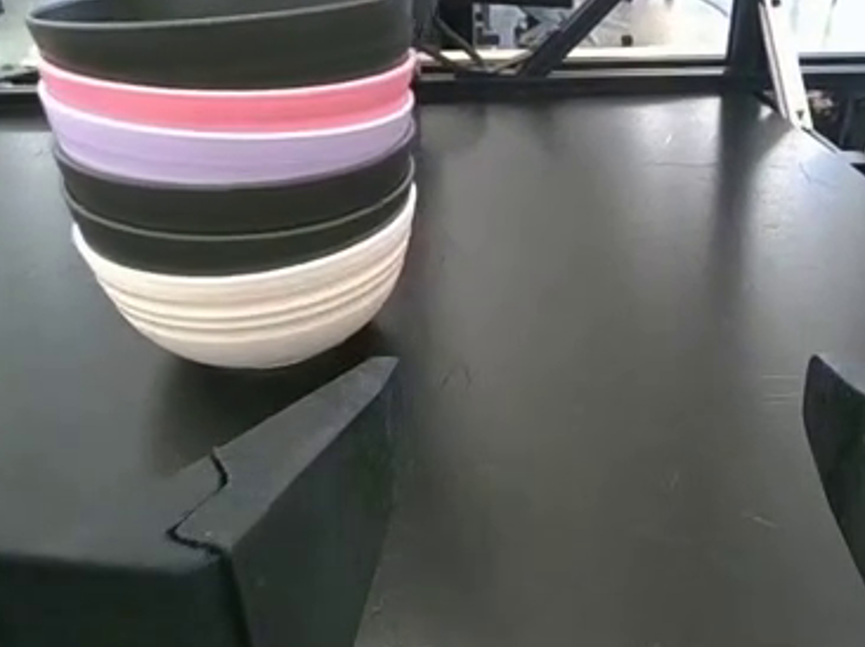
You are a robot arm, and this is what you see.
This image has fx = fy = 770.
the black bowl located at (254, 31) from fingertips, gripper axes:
10.2 centimeters to the left, 4.2 centimeters up and 15.6 centimeters forward.
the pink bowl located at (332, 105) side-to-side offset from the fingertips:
8.3 centimeters to the left.
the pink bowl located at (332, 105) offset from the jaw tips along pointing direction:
17.1 centimeters.
